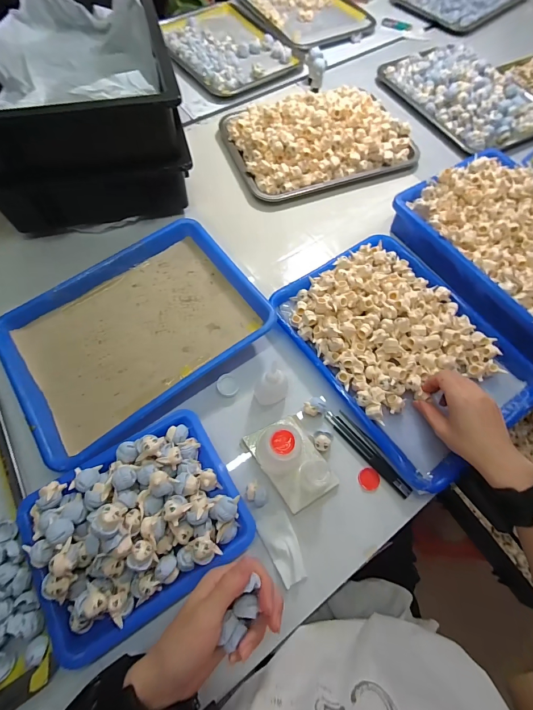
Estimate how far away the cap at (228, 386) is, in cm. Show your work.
Edges: (227, 374), (227, 398)
True size ≈ 3.3 cm
Size in pixels = 398 − 374 = 24 px
Focal length ≈ 320 px
Distance from the camera = focal length × true size ÷ size in pixels = 320 × 3.3 ÷ 24 = 44.0 cm
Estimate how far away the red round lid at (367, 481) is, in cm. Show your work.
Edges: (369, 467), (369, 492)
True size ≈ 3.0 cm
Size in pixels = 492 − 467 = 25 px
Distance from the camera = focal length × true size ÷ size in pixels = 320 × 3.0 ÷ 25 = 38.4 cm
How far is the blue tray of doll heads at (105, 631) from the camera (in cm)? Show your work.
Edges: (39, 593), (233, 480)
True size ≈ 23.6 cm
Size in pixels = √((233 − 39)² + (593 − 480)²) = 225 px
Distance from the camera = focal length × true size ÷ size in pixels = 320 × 23.6 ÷ 225 = 33.6 cm
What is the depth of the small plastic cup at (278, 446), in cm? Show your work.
Edges: (278, 423), (278, 475)
True size ≈ 6.0 cm
Size in pixels = 475 − 423 = 52 px
Distance from the camera = focal length × true size ÷ size in pixels = 320 × 6.0 ÷ 52 = 36.9 cm
